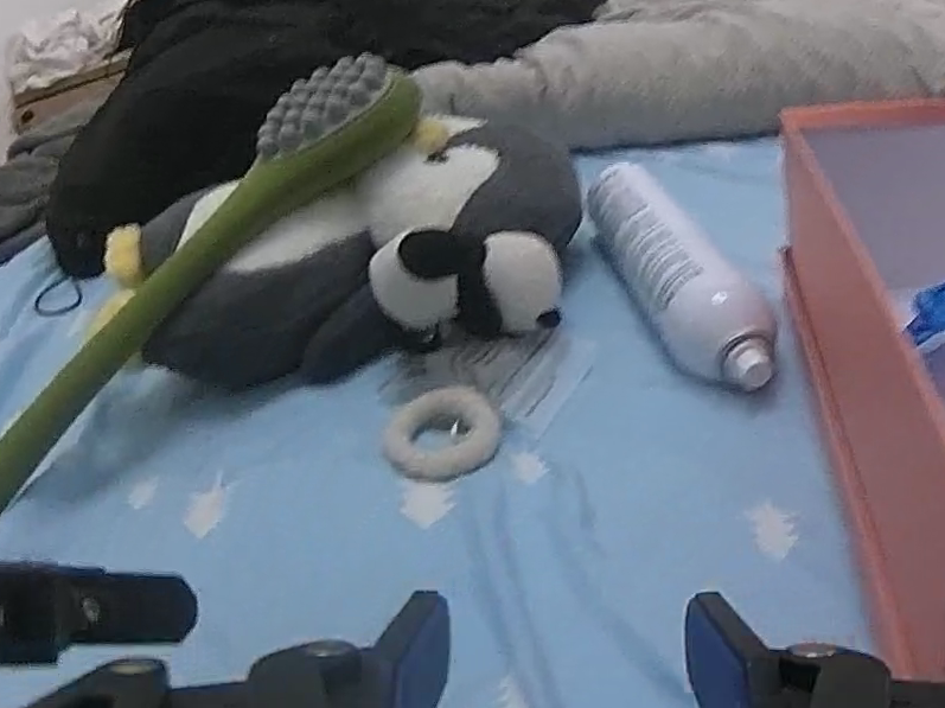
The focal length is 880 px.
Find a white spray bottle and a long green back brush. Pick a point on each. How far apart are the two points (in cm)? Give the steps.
White spray bottle: pixel (713, 318), depth ≈ 43.8 cm
Long green back brush: pixel (350, 114), depth ≈ 49.9 cm
Offset in the image plane ≈ 24.2 cm
Depth offset = 49.9 - 43.8 = 6.1 cm
Total distance = sqrt(offset in the image plane^2 + depth offset^2) = sqrt(24.2^2 + 6.1^2) = 25.0 cm
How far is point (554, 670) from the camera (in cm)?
31.7
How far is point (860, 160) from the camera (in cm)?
47.1
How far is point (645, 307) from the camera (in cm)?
49.6
